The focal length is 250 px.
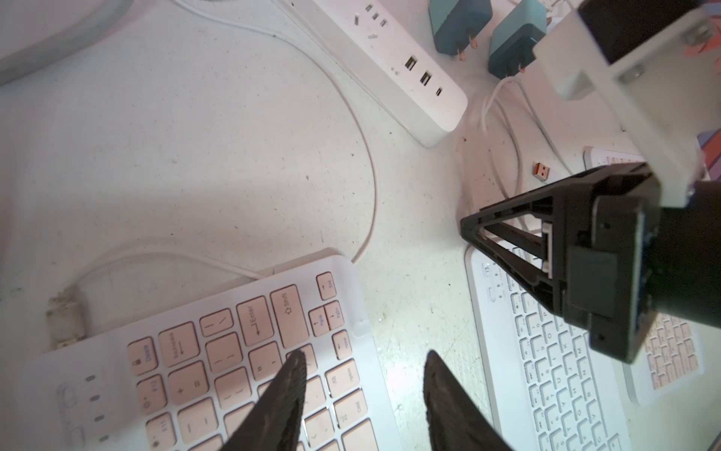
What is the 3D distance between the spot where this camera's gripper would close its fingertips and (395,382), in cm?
8.1

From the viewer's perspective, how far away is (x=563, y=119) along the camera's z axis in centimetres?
27.4

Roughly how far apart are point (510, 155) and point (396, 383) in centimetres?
20.6

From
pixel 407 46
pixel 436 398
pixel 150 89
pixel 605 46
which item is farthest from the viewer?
pixel 407 46

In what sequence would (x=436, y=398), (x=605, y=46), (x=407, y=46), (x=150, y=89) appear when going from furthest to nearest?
(x=407, y=46) → (x=150, y=89) → (x=605, y=46) → (x=436, y=398)

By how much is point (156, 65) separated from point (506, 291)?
10.68 inches

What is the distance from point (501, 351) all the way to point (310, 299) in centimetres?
14.9

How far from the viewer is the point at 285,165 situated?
15.6 cm

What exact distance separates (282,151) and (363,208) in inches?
2.44

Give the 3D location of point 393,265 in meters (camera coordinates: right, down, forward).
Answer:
(0.022, 0.028, 0.173)

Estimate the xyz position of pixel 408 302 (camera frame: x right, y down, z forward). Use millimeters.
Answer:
(32, 51, 172)

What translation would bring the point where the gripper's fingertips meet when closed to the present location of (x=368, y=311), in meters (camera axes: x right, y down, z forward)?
(0.004, 0.003, 0.065)

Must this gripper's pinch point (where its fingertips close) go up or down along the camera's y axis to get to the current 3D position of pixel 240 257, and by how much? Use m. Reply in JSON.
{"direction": "up", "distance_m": 0.032}

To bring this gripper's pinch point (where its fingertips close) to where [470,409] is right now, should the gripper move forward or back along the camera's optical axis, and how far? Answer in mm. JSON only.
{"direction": "back", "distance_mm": 29}

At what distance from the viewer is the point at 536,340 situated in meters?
0.204

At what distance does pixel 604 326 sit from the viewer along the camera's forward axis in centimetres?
10.9

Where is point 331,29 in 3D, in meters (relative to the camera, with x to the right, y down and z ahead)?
(-0.020, -0.116, 0.162)

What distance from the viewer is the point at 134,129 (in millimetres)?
131

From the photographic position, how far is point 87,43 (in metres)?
0.129

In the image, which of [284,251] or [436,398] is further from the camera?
[284,251]

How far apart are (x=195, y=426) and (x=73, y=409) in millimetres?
48

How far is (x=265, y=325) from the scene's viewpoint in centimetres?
13.4

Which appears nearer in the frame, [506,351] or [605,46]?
[605,46]

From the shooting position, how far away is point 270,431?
0.061 metres

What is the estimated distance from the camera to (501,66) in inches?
9.31

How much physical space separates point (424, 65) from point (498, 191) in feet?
0.382

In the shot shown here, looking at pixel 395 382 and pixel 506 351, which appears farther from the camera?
pixel 506 351
